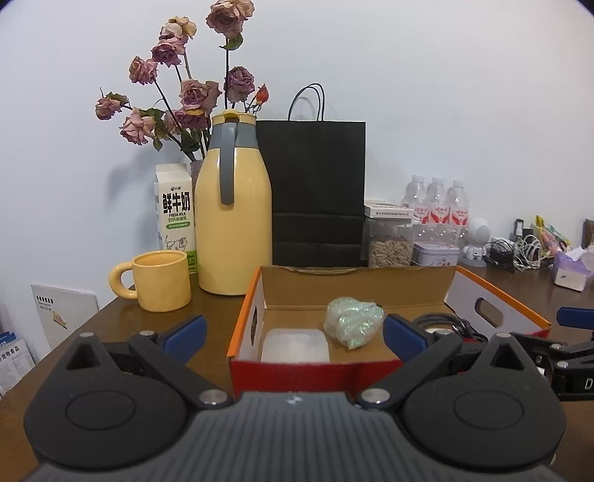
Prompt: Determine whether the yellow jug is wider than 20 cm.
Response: No

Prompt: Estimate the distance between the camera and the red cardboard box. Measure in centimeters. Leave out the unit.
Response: 41.1

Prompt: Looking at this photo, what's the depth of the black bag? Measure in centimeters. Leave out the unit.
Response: 55.5

